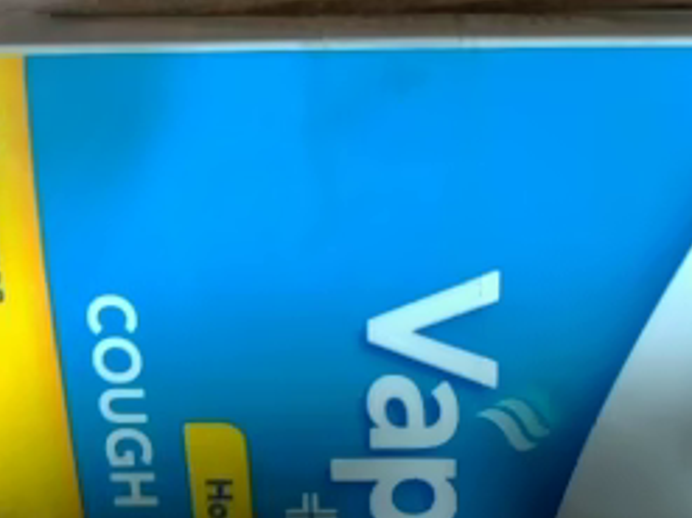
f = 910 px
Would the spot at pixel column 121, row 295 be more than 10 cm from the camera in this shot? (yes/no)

No

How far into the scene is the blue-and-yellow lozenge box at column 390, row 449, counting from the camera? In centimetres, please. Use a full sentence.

The range from the camera to the blue-and-yellow lozenge box at column 390, row 449 is 8 cm.

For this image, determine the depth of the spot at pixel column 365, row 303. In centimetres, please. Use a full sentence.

The spot at pixel column 365, row 303 is at a depth of 7 cm.

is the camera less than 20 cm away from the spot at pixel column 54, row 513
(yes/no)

Yes

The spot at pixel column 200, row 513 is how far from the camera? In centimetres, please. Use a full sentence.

The spot at pixel column 200, row 513 sits 8 cm from the camera.

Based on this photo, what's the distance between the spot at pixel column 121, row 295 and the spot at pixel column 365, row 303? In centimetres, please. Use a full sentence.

The distance of the spot at pixel column 121, row 295 from the spot at pixel column 365, row 303 is about 2 cm.

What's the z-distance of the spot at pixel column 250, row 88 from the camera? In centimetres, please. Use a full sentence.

The z-distance from the camera to the spot at pixel column 250, row 88 is 7 cm.

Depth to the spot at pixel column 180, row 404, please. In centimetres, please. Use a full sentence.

The spot at pixel column 180, row 404 has a depth from the camera of 8 cm.

